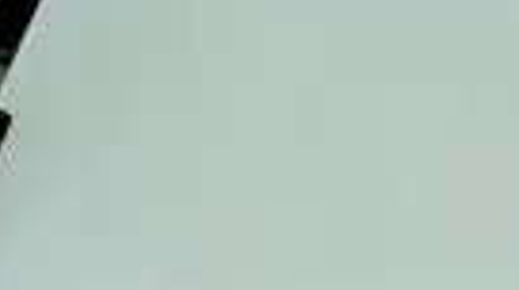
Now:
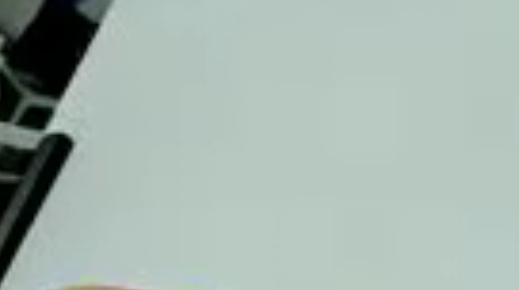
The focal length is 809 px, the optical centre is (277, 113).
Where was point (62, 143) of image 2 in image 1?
[1, 117]
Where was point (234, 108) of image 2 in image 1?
[141, 70]
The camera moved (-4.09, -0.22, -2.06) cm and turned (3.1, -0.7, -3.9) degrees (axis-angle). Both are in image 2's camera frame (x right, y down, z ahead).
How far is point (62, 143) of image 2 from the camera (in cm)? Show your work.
Match in image 1: (1, 117)
Lens distortion: too large to triangulate
Estimated depth ≈ 68.6 cm
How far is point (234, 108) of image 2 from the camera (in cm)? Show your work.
Match in image 1: (141, 70)
Lens distortion: small
Without the rotation = (141, 70) rotated by (-3.1, 0.7, 3.9) degrees = (153, 105)
Shift in x = 153 − 234 = -81 px
Pixels from centre = 153 − 277 = -124 px
Depth = (focal length × move right − pixels from centre × move ahead) / shift = (809 × (-4.09) − (-124) × (-2.06)) / (-81) = (-3308.81 − 255.44) / (-81) = -3564.25 / (-81) = 44.0 cm
